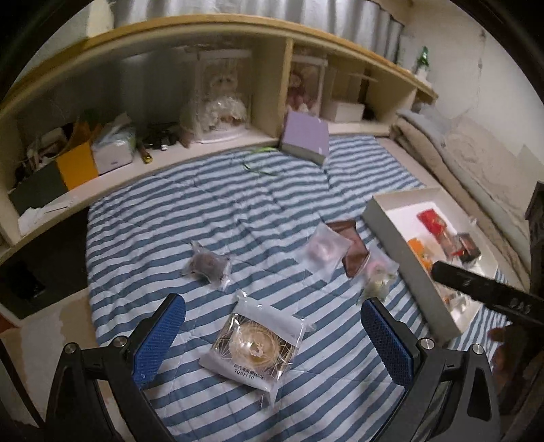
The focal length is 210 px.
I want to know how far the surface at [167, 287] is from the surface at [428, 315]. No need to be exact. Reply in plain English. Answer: approx 36 cm
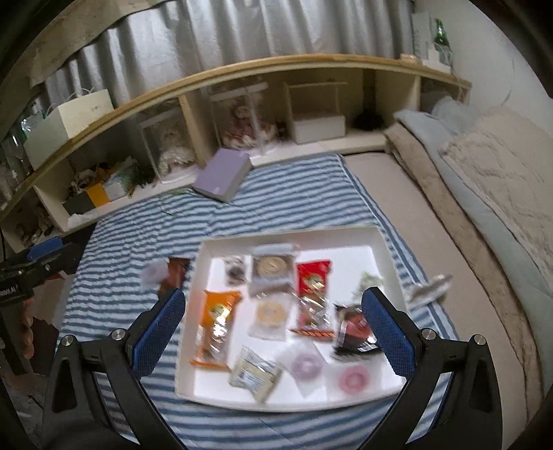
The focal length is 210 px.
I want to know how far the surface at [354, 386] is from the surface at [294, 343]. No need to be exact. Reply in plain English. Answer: approx 11 cm
